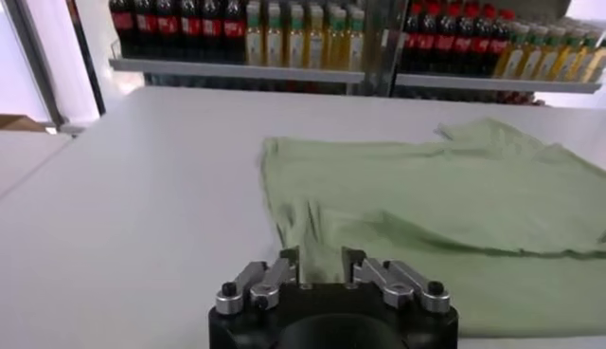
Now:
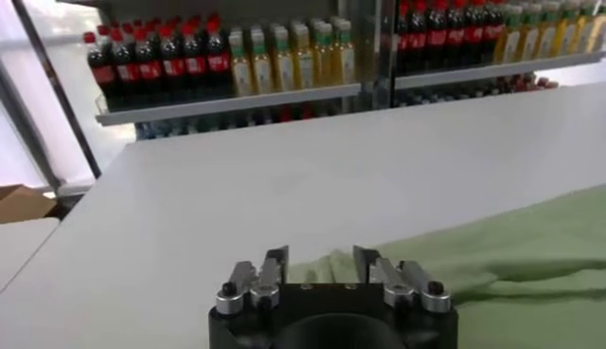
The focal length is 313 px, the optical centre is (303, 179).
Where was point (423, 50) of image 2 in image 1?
[429, 52]
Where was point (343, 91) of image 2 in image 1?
[347, 77]
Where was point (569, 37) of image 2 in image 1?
[569, 64]
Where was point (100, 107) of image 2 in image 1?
[115, 51]
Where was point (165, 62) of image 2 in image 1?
[183, 19]
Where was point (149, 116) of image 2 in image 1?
[160, 68]
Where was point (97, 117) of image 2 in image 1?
[110, 60]
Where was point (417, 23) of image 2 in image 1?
[427, 24]
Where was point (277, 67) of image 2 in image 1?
[288, 43]
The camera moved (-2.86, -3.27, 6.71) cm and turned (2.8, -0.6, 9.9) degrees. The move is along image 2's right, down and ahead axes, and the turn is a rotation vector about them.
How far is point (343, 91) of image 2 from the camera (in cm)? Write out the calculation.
In image 1: (347, 77)
Lens distortion: small
With the camera's turn undone = (347, 77) rotated by (-2.8, 0.6, -9.9) degrees = (333, 87)
Disparity in x = 333 - 343 = -10 px
Pixels from centre = 333 - 303 = 30 px
Depth = (focal length × move right - pixels from centre × move ahead) / disparity = (313 × (-2.86) - 30 × 6.71) / (-10) = (-895.18 - 201.3) / (-10) = -1096.48 / (-10) = 109.6 cm
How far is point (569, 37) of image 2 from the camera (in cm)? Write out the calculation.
In image 1: (569, 64)
Lens distortion: small
With the camera's turn undone = (569, 64) rotated by (-2.8, 0.6, -9.9) degrees = (547, 37)
Disparity in x = 547 - 569 = -22 px
Pixels from centre = 547 - 303 = 244 px
Depth = (focal length × move right - pixels from centre × move ahead) / disparity = (313 × (-2.86) - 244 × 6.71) / (-22) = (-895.18 - 1637.24) / (-22) = -2532.42 / (-22) = 115.1 cm
